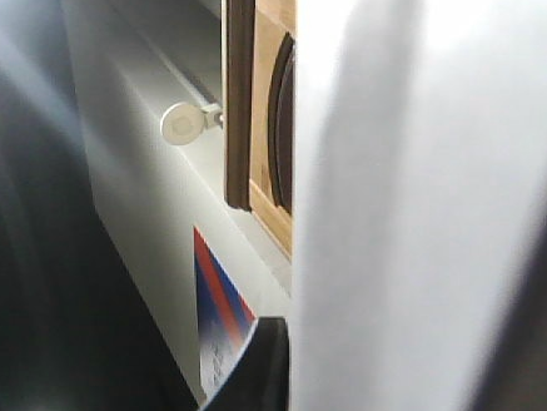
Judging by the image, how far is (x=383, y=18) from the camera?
0.074 meters

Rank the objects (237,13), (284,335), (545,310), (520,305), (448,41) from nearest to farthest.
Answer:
(448,41) < (520,305) < (284,335) < (545,310) < (237,13)

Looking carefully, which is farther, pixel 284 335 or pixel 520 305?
pixel 284 335

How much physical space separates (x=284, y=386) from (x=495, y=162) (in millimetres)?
50

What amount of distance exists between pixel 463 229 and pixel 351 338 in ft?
0.241

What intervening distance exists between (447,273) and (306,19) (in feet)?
0.140

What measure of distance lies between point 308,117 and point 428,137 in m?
0.024

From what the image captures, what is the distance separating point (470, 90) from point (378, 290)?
0.031 meters

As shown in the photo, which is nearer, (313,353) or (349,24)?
(349,24)

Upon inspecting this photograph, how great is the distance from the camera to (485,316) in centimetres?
7.0

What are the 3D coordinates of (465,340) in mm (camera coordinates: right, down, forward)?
(22, 15, 70)

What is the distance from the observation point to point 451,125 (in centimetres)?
6.6

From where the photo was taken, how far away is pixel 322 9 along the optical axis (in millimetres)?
85

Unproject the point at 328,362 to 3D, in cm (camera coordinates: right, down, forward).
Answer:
(0.9, 2.5, 10.0)

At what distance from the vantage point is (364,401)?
8.4cm

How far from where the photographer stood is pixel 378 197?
0.261 ft

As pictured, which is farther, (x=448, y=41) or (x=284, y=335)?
(x=284, y=335)

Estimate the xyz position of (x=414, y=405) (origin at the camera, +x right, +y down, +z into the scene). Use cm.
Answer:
(2.1, 3.0, 9.2)

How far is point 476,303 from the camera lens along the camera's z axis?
6.9cm

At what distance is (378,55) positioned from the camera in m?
0.076

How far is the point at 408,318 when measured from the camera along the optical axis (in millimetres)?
77

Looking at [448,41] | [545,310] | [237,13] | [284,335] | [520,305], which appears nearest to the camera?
[448,41]
